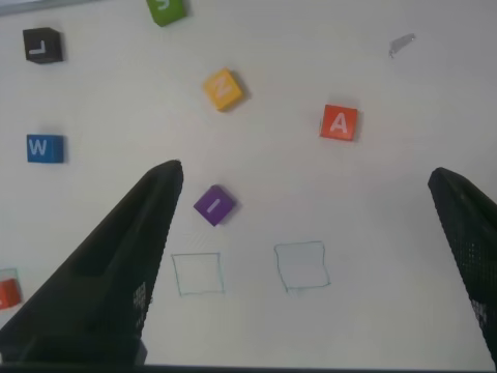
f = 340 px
Prompt: how wide would u say the yellow block at 223,89 is
(Unit: centimeters) Leave out the unit.
Response: 3

Prompt: Between the purple block at 215,203 and the yellow block at 223,89, how far is it? (Unit: centimeters) Leave out the unit.
Response: 11

Prompt: what depth is the purple block at 215,203 at
(Unit: centimeters) Leave out the unit.
Response: 33

Prompt: Ignore everything else; how wide is the purple block at 215,203? (Unit: centimeters) Leave out the unit.
Response: 3

Prompt: What depth would a depth sensor at the camera report for the green square? (Unit: centimeters) Leave out the unit.
Response: 32

